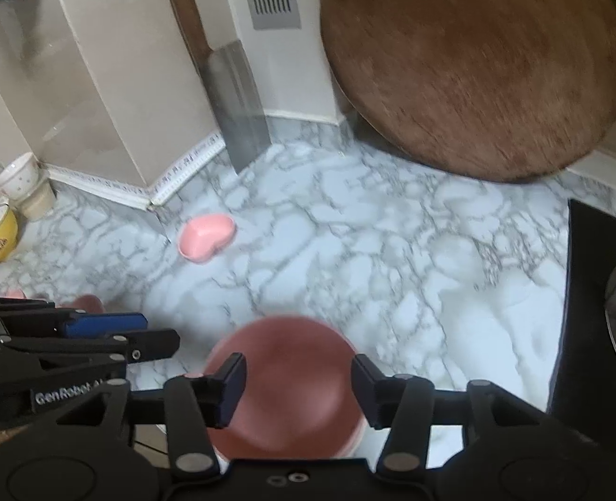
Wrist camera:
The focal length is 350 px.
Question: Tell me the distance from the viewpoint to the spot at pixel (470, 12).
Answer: around 28.9 centimeters

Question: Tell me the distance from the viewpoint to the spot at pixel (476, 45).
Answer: around 31.6 centimeters

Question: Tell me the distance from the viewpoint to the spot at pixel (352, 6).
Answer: around 34.1 centimeters

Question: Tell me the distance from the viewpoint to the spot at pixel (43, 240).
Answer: around 54.2 centimeters

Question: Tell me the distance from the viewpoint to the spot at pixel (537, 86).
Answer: around 31.4 centimeters

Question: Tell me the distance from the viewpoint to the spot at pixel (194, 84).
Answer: around 43.5 centimeters

